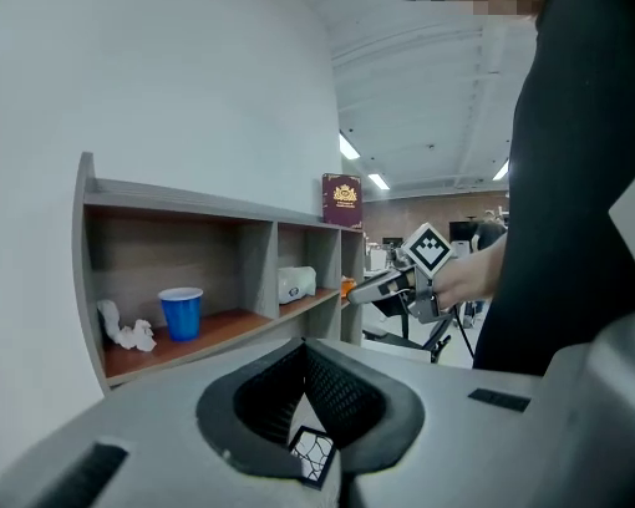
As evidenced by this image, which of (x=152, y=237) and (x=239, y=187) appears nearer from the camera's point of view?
(x=152, y=237)

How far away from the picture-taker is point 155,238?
0.912ft

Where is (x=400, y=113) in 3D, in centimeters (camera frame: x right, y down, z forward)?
(117.0, -189.7, 211.3)

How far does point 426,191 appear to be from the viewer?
4612 millimetres

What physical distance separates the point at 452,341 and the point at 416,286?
251.9cm

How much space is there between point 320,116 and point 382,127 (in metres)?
2.308

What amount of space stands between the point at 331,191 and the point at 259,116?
0.384 meters

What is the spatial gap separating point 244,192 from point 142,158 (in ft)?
0.817

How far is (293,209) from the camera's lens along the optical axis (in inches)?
24.50

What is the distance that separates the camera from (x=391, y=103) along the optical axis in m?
1.926

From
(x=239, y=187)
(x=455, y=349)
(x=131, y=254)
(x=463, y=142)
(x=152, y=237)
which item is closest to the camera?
(x=131, y=254)

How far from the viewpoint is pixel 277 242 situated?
37.7 cm

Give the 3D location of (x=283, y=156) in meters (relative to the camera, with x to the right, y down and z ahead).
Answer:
(-0.110, -0.325, 0.570)

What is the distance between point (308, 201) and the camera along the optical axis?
700 millimetres

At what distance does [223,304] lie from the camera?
409 millimetres

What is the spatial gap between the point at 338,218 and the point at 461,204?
17.912ft

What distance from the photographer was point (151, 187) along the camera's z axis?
0.257 meters

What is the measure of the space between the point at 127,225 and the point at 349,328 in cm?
89.5

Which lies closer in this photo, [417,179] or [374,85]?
[374,85]

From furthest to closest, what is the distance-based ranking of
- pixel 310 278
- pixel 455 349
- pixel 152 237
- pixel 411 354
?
pixel 455 349 > pixel 411 354 > pixel 310 278 > pixel 152 237

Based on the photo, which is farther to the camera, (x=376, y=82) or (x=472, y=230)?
(x=472, y=230)

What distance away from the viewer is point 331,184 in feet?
2.398

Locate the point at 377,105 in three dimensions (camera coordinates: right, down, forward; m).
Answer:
(0.806, -1.883, 1.970)
